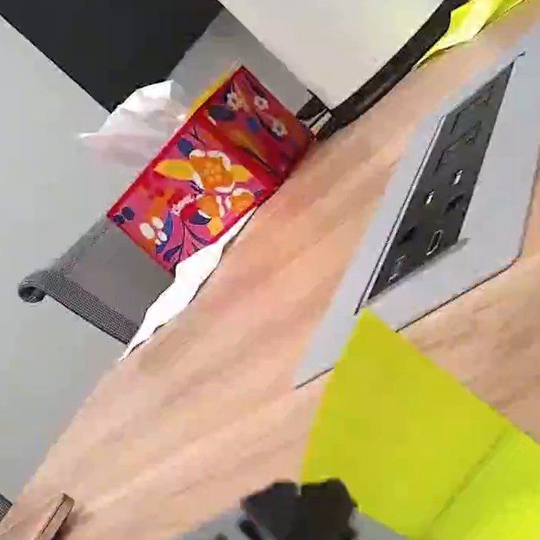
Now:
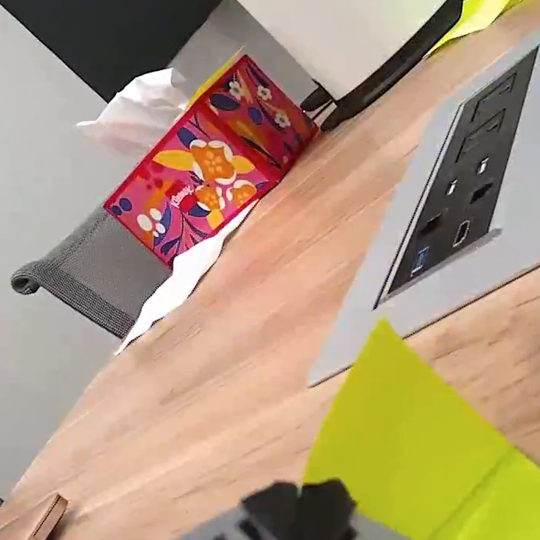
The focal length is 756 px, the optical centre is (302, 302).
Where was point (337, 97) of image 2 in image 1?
[331, 107]
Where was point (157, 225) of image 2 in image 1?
[159, 233]
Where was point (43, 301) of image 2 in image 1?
[49, 308]
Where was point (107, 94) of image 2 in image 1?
[109, 106]
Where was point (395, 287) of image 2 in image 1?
[376, 291]
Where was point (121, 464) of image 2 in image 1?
[124, 464]
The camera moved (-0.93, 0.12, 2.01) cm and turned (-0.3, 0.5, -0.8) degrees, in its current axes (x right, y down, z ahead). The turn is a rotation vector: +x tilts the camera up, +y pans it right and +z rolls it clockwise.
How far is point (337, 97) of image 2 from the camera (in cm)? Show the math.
In image 1: (331, 107)
Lens distortion: small
Corrected for the turn = (331, 107) rotated by (0.3, -0.5, 0.8) degrees = (327, 103)
Disparity in x = 327 - 337 = -10 px
Pixels from centre = 327 - 302 = 25 px
Depth = (focal length * move right - pixels from centre * move ahead) / disparity = (756 * (-0.93) - 25 * 2.01) / (-10) = (-703.08 - 50.25) / (-10) = -753.33 / (-10) = 75.3 cm
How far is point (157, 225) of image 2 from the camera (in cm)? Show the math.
In image 1: (159, 233)
Lens distortion: small
Corrected for the turn = (159, 233) rotated by (0.3, -0.5, 0.8) degrees = (153, 227)
Disparity in x = 153 - 157 = -4 px, too small to triangulate
Depth ≈ 89.5 cm
